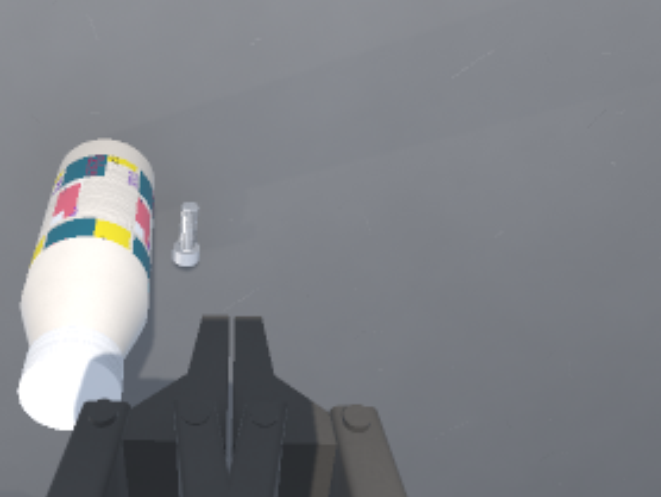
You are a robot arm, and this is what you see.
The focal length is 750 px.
> How much distance separates the camera from the bolt at (x=186, y=236), in centimetres? Roughly is fine. Just the number.
34
> Does the gap between the lens and the bottle at (x=86, y=281) exceed 10 cm? Answer yes or no.
yes
> How far would I have to move to get from the bolt at (x=186, y=236) to the bottle at (x=86, y=281) in a straight line, in centimetres? Roughly is fine. Just the number.
10
> Checking: how far is the point at (x=567, y=93) from my camera right now, in centimetres? Roughly is fine. Just the number.
34
> Find the depth of the point at (x=567, y=338). I need it in centimetres. Roughly is fine. Just the number.
42
